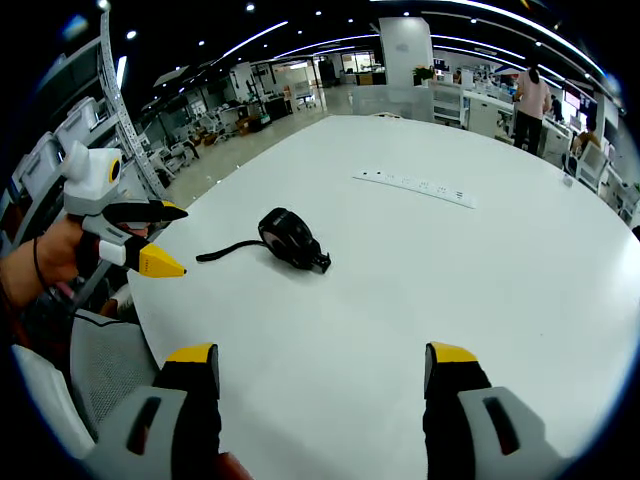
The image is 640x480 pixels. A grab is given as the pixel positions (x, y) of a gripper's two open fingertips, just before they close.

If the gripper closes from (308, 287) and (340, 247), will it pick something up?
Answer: No

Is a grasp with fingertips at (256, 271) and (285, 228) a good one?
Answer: No

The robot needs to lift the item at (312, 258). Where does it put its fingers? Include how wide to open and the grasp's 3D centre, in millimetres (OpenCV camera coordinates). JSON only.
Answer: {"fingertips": [[263, 249], [316, 222]], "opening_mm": 89, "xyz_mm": [-49, -17, 306]}

